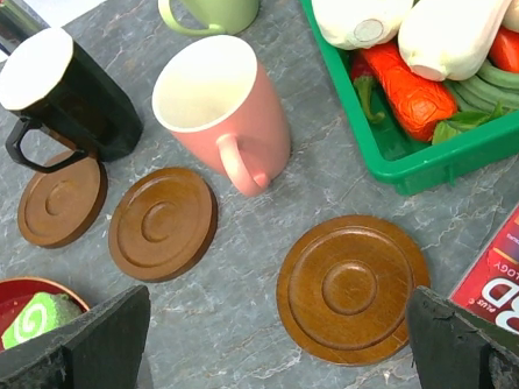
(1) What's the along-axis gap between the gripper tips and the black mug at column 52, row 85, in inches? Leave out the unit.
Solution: 10.0
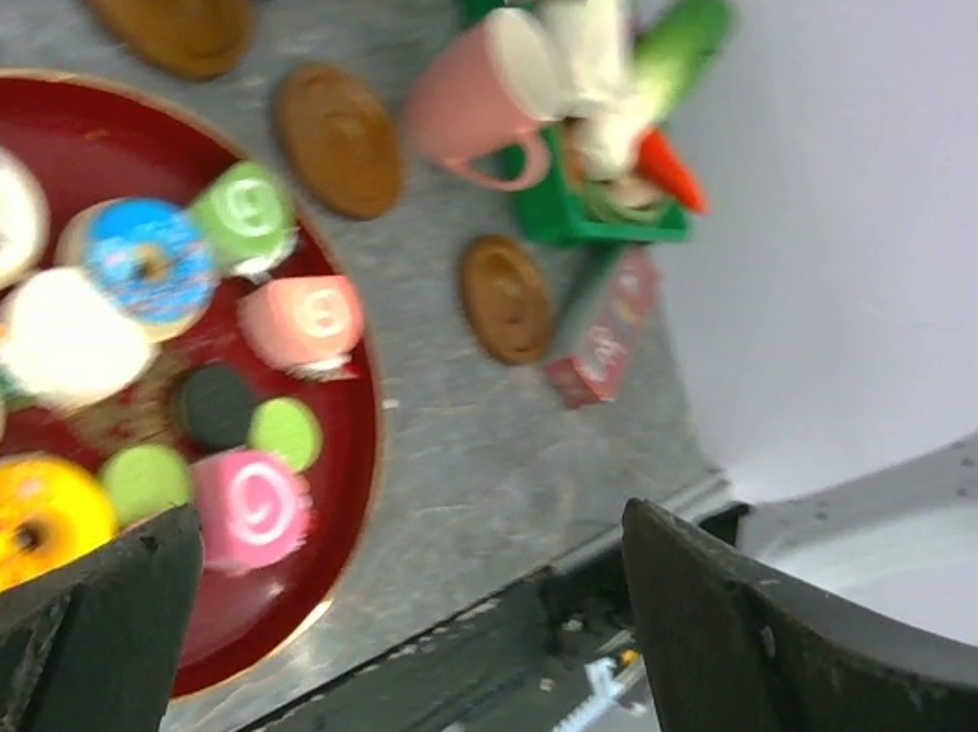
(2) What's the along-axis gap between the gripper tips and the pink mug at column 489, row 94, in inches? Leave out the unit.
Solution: 16.2
